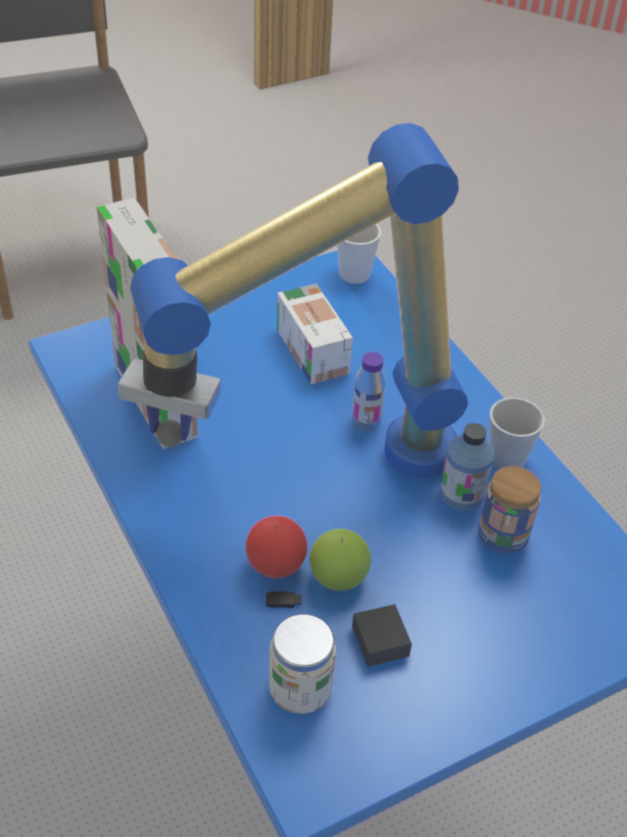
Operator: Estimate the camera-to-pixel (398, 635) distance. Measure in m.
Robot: approximately 1.4 m
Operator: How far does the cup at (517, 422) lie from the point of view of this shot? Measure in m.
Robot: approximately 1.6 m
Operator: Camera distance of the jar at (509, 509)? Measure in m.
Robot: approximately 1.4 m
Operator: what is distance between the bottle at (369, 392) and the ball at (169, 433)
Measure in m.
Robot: approximately 0.3 m
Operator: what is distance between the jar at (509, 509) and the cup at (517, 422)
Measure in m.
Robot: approximately 0.2 m
